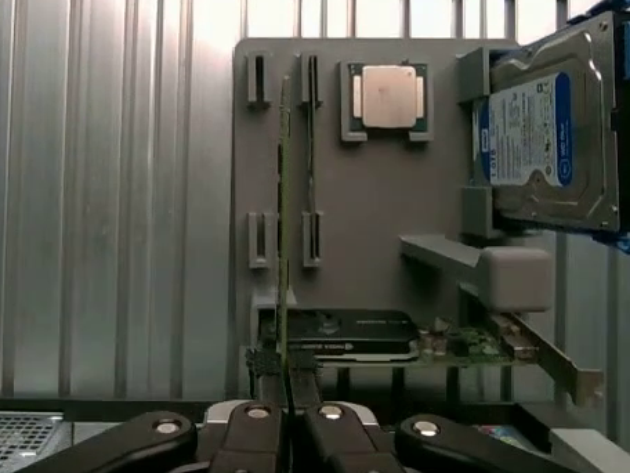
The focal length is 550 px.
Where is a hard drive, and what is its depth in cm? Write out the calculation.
Position in the image: (565, 129)
Opposite edges: (565, 230), (572, 25)
Size in the image = sqrt((572 - 565)^2 + (230 - 25)^2) = 205 px
Real size: about 10.4 cm
Distance from the camera = focal length * real size / size in the image = 550 * 10.4 / 205 = 27.9 cm
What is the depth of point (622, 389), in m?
0.396
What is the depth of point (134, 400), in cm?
37.1
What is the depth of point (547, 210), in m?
0.292
